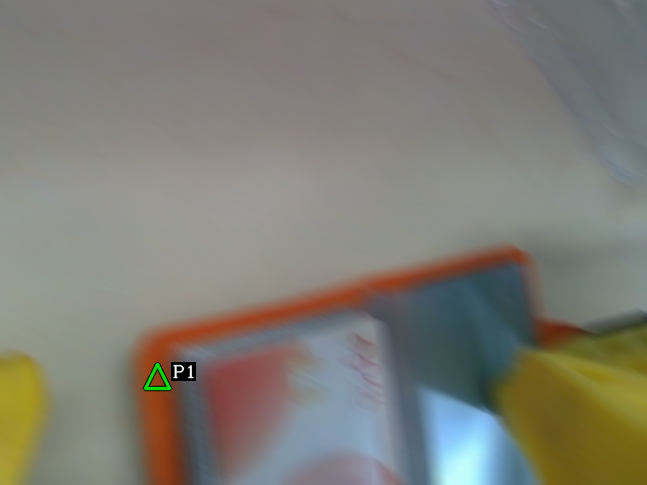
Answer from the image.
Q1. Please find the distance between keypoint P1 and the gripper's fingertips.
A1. 4.3 cm

